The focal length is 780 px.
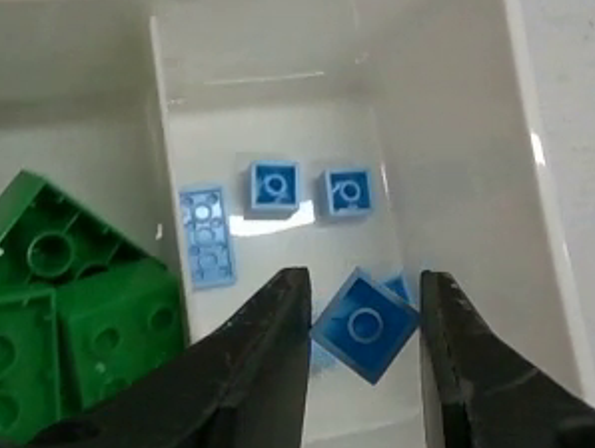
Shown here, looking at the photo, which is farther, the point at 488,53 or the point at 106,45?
the point at 106,45

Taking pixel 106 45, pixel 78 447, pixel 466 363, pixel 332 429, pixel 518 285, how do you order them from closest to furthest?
1. pixel 78 447
2. pixel 466 363
3. pixel 518 285
4. pixel 106 45
5. pixel 332 429

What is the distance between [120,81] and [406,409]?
0.462 feet

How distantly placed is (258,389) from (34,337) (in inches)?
5.39

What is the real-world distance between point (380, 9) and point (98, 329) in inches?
4.53

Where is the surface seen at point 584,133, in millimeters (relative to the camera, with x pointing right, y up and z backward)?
(112, 36, -293)

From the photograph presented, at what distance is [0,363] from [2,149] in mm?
74

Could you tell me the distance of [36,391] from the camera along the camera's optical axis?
217mm

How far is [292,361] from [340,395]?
0.145 m

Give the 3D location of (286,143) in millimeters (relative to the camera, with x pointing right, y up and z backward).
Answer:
(-3, 28, -270)

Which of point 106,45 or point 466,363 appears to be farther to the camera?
point 106,45

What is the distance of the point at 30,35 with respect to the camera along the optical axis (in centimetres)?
20.8

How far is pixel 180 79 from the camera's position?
0.809 ft

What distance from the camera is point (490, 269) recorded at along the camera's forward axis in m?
0.211

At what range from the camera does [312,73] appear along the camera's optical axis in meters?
0.261

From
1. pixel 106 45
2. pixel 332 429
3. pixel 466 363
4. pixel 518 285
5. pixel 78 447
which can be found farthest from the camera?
pixel 332 429

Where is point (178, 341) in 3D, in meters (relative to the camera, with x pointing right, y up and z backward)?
(-0.032, -0.032, -0.225)

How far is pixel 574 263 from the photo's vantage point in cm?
28.4

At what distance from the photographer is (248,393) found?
0.089 meters

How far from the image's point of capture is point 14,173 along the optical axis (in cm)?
25.5

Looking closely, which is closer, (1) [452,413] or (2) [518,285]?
(1) [452,413]

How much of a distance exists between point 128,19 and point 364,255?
111 mm

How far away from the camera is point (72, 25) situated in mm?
205
